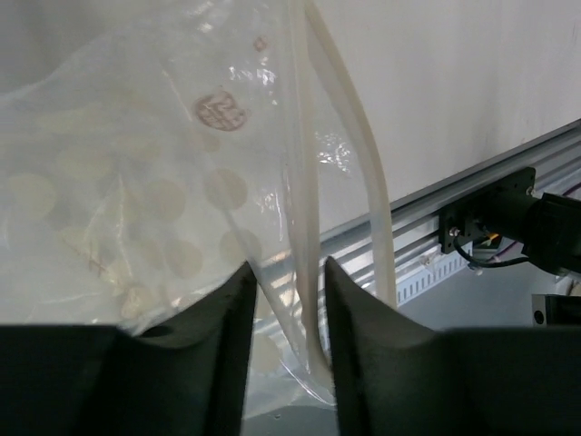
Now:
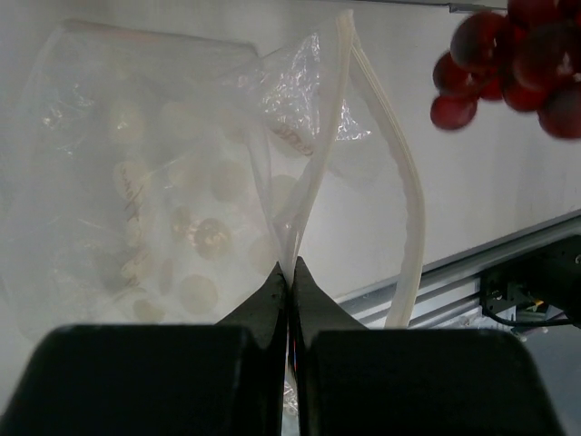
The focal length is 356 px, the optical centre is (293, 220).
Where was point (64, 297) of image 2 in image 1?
out of view
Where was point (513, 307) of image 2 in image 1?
[470, 242]
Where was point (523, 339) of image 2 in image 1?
[478, 273]
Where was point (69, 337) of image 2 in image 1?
on the gripper
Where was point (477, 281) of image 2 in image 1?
[435, 219]
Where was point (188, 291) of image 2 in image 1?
[126, 251]
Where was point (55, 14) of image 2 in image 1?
out of view
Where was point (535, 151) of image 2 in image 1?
[489, 80]
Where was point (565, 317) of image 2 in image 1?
[518, 251]
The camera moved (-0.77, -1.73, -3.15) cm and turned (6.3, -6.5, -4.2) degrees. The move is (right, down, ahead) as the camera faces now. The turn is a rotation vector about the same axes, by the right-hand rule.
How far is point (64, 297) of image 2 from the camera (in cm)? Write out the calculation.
Match in image 1: out of view, so can't triangulate
Depth ~ 28.6 cm
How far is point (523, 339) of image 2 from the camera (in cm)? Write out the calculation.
Match in image 1: (478, 273)
Lens distortion: small
Corrected for the turn = (478, 273) rotated by (-6.3, 6.5, 4.2) degrees = (532, 336)
Disparity in x = 532 - 523 = 9 px, too small to triangulate
Depth ~ 53.2 cm
